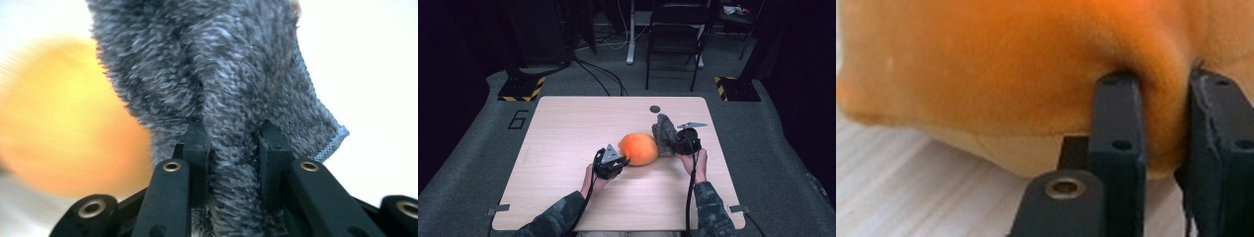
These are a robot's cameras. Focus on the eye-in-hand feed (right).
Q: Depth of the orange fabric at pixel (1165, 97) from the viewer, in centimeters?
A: roughly 9.5 centimeters
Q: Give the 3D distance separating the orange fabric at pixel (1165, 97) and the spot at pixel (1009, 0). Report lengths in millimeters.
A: roughly 36 millimeters
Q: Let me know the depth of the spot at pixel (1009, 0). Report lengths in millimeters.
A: roughly 98 millimeters
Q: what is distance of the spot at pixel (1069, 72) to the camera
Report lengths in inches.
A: roughly 4.0 inches
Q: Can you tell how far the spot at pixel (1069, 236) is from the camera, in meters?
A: roughly 0.063 meters
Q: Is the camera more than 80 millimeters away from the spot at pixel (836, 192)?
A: yes
